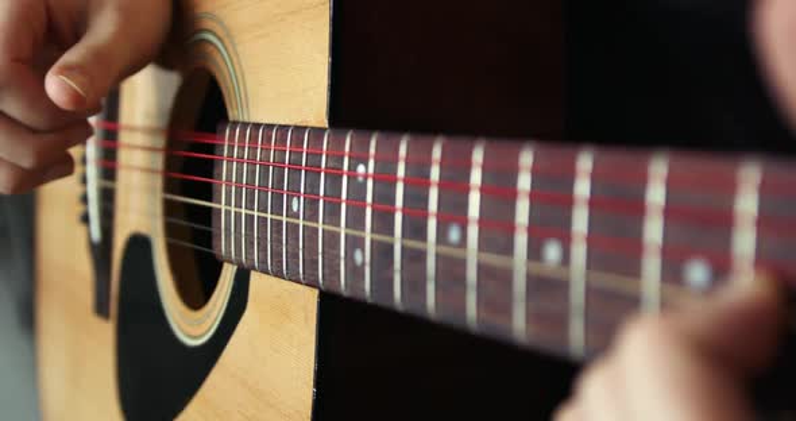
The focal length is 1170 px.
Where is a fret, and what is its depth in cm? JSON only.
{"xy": [578, 253], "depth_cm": 27.9}
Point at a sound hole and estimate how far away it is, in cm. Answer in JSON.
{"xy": [193, 213], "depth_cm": 50.0}
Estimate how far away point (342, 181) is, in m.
0.355
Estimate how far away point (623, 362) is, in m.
0.262
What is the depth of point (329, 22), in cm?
38.1
